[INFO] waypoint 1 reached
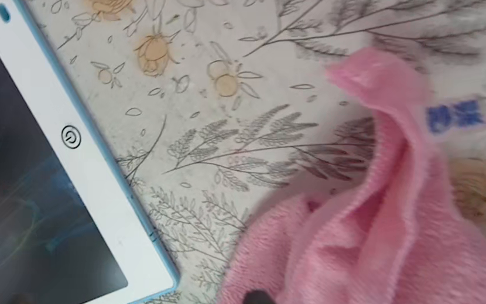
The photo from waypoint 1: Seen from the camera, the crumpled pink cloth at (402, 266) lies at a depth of 7.0 inches.
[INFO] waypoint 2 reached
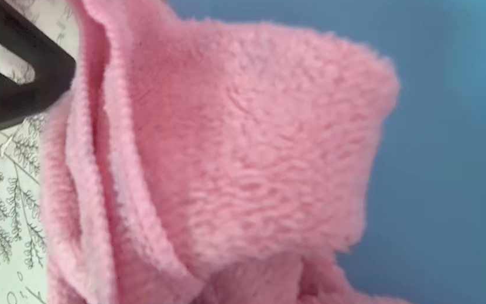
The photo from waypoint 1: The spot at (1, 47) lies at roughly 7.1 inches from the camera.
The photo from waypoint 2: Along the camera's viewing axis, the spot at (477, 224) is 4.5 inches out.
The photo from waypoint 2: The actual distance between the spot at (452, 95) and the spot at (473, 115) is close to 0.2 inches.
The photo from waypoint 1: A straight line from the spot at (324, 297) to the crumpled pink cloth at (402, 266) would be 1.2 inches long.
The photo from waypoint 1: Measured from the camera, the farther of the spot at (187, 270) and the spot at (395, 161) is the spot at (187, 270).
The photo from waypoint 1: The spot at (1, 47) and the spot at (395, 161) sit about 7.4 inches from each other.
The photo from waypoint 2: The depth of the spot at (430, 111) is 4.5 inches.
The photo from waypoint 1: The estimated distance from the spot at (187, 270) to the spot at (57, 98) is 4.3 inches.
